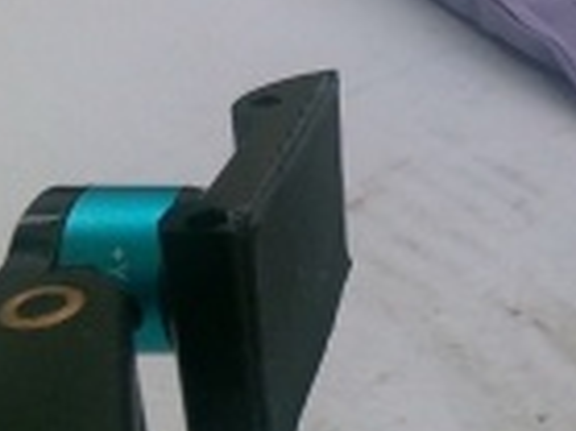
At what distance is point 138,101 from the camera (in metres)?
0.284

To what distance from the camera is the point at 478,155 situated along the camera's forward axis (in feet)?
0.883

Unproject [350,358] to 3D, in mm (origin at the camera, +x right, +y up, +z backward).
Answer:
(15, -33, -212)

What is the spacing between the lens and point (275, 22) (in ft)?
1.055

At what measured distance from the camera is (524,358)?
0.695 ft

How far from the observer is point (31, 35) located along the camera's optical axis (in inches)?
12.13

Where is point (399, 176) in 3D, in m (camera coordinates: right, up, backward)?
(0.033, 0.011, -0.260)

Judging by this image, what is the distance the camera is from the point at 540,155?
270 mm

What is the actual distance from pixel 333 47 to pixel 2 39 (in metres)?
0.104

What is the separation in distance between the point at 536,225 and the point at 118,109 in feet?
0.417

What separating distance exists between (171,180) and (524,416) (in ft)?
0.377

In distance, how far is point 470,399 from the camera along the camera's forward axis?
20.3 centimetres

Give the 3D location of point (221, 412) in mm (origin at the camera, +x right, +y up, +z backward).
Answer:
(-5, -17, -83)

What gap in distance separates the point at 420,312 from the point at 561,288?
39 mm

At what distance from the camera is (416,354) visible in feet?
0.699

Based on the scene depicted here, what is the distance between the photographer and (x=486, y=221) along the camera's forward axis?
0.247 m
